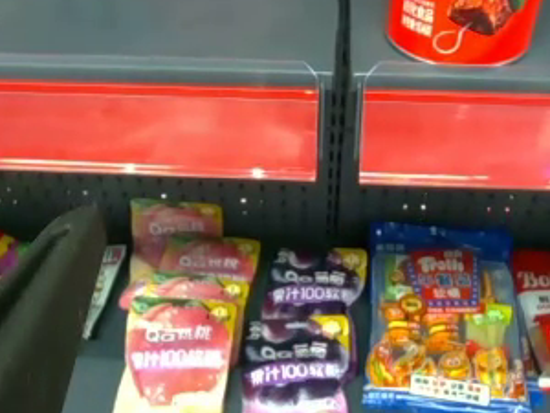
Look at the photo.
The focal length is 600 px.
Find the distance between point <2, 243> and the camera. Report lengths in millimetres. That's 731 mm.
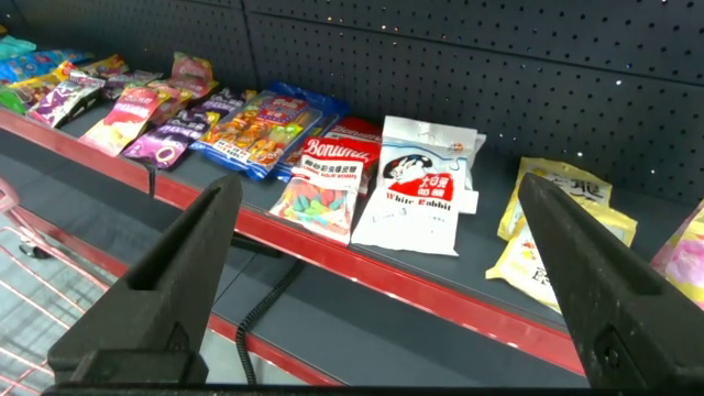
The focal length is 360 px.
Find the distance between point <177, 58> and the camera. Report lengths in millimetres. That's 831 mm.
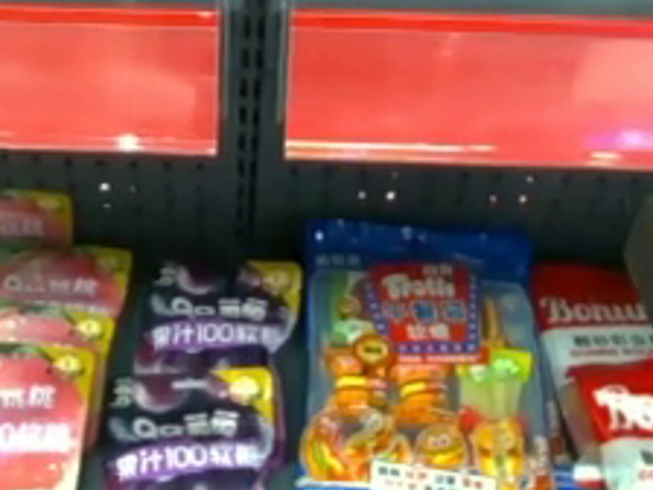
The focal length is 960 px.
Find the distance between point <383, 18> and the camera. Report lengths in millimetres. That's 252 mm.
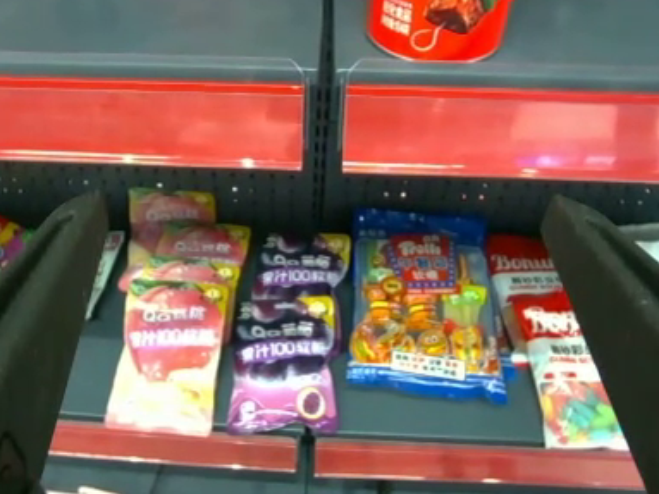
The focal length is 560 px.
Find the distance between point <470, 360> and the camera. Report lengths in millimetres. That's 588 mm.
